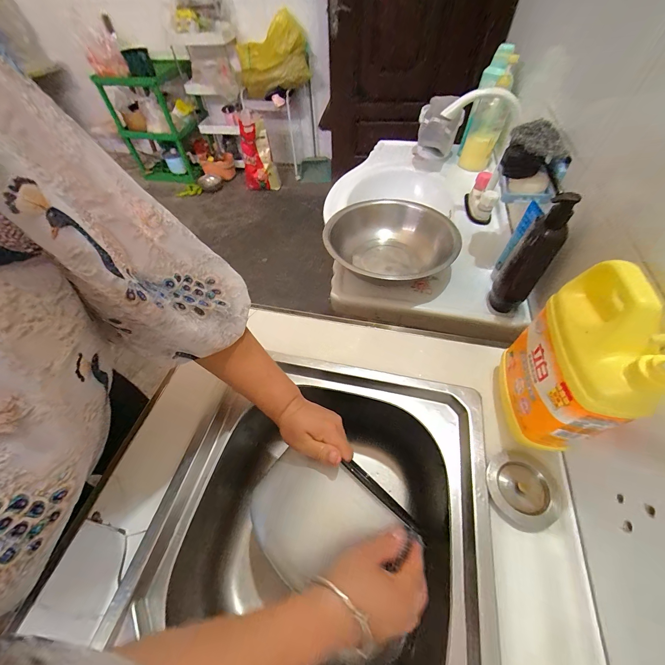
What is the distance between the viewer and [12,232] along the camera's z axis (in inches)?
6.92

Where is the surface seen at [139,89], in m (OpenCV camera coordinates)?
(-1.316, -1.657, 1.977)

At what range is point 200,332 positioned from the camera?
299mm

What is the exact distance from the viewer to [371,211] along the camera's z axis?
0.703 meters

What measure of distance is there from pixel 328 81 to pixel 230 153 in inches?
36.61

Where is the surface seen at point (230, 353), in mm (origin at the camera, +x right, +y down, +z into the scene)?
(-127, 26, 360)

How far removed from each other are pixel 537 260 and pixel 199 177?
2.576 meters

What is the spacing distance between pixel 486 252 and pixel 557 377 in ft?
1.409

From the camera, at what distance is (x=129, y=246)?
24.5 centimetres

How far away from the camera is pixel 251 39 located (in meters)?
1.748

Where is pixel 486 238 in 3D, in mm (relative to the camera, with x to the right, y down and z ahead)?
(372, -226, 698)

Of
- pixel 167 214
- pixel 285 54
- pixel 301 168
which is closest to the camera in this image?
pixel 167 214

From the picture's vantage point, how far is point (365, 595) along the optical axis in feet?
0.860

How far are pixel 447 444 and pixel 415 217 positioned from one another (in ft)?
1.665

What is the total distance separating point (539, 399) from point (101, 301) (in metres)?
0.462

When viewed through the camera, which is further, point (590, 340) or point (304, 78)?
point (304, 78)

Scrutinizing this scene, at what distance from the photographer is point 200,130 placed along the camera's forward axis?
2301mm

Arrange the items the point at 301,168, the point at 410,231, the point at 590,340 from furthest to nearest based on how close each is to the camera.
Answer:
1. the point at 301,168
2. the point at 410,231
3. the point at 590,340

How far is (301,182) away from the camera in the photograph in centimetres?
252.0

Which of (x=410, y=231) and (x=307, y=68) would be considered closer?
(x=410, y=231)

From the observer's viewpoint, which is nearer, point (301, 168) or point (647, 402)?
point (647, 402)

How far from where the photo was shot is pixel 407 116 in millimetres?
1702

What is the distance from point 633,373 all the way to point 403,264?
18.03 inches
